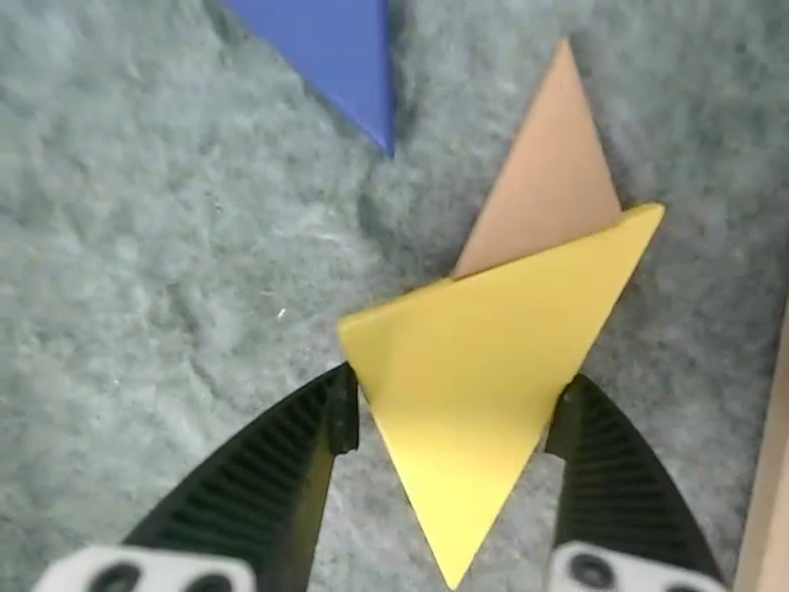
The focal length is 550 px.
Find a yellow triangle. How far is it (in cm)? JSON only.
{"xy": [493, 334], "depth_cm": 11.3}
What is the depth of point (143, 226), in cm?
12.3
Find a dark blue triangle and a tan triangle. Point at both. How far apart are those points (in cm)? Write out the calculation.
Dark blue triangle: pixel (327, 51), depth ≈ 10.3 cm
Tan triangle: pixel (549, 173), depth ≈ 10.9 cm
Gap across the image ≈ 4.8 cm
Depth gap = 10.9 - 10.3 = 0.6 cm
Straight-line distance = sqrt(gap across the image^2 + depth gap^2) = sqrt(4.8^2 + 0.6^2) = 4.8 cm
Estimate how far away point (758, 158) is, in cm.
11.0
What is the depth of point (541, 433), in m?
0.119
